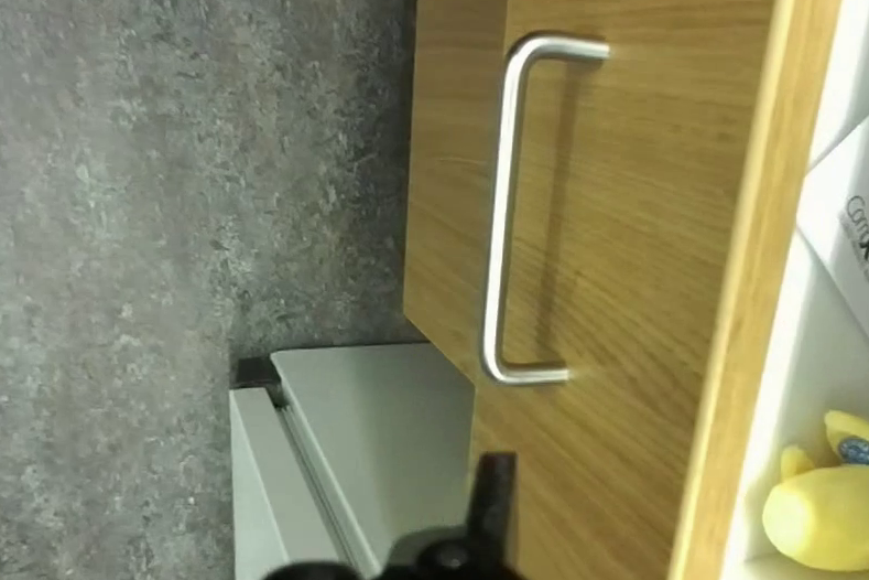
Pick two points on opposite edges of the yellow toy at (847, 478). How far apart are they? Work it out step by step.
True span ~ 7.3 cm
Edge pixels: (829, 569), (860, 418)
Apparent span = sqrt((860 - 829)**2 + (569 - 418)**2) = 154 px
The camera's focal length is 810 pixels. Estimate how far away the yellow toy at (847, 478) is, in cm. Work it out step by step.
Distance = focal length * true span / apparent span = 810 * 7.3 / 154 = 38.4 cm
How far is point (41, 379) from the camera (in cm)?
90.3
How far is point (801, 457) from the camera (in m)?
0.392
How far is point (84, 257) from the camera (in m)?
0.881
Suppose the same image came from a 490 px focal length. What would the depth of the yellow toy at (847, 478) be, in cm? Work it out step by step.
Distance = focal length * true span / apparent span = 490 * 7.3 / 154 = 23.2 cm
